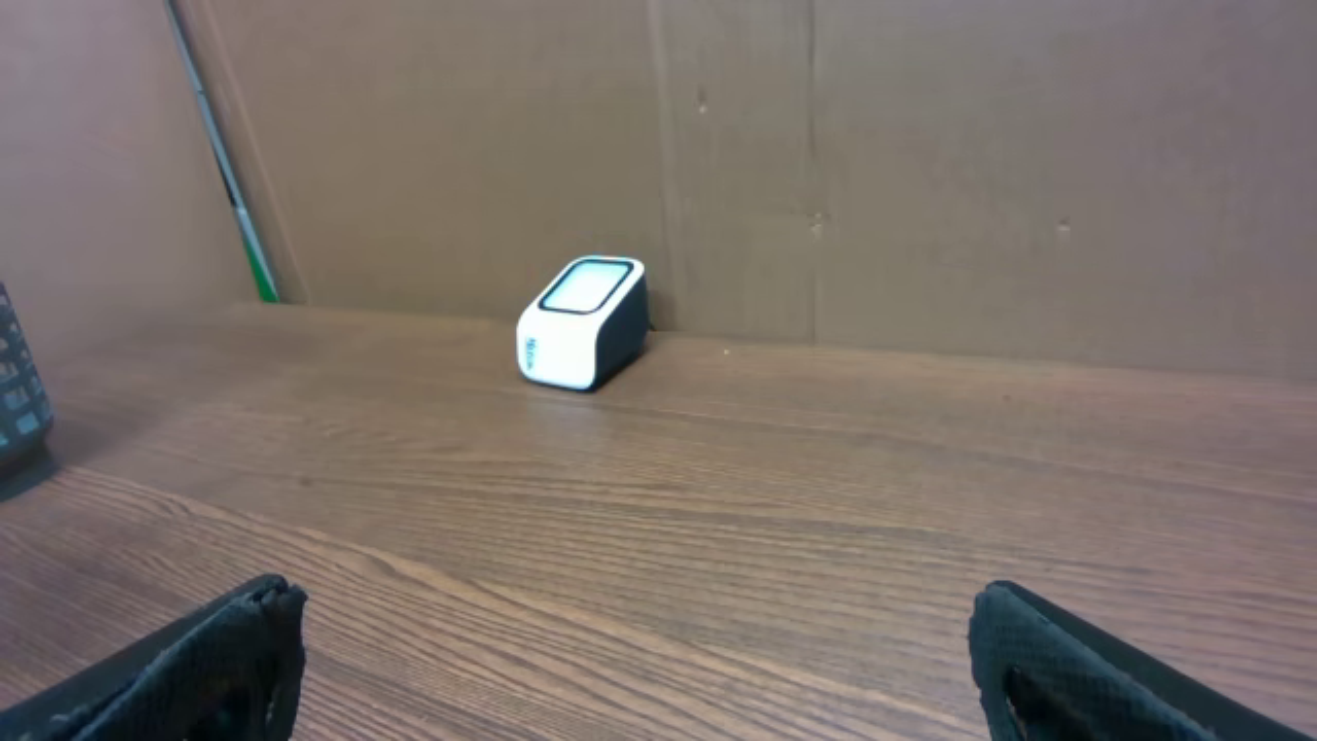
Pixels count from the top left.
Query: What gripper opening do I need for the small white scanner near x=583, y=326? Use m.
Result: It's about 0.120 m across.
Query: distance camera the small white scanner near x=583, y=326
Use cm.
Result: The depth is 58.2 cm.
